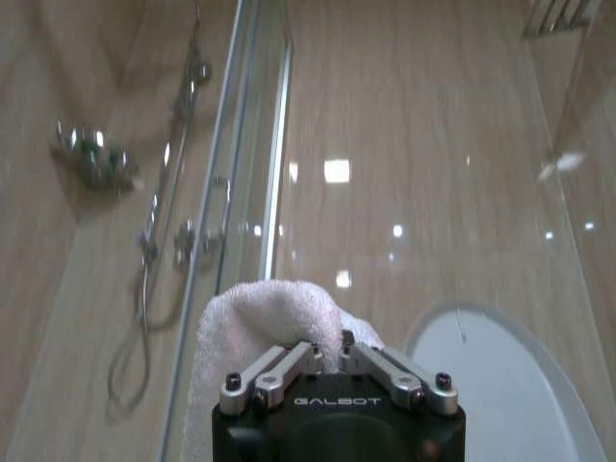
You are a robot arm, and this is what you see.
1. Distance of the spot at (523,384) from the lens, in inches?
27.9 in.
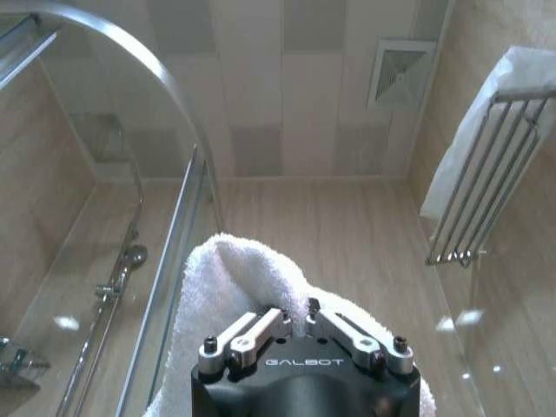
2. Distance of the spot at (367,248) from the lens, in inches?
56.7 in.
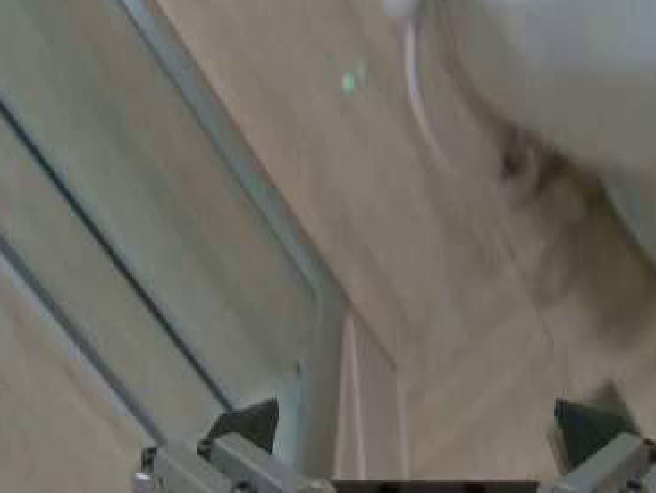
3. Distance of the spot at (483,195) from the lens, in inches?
35.6 in.
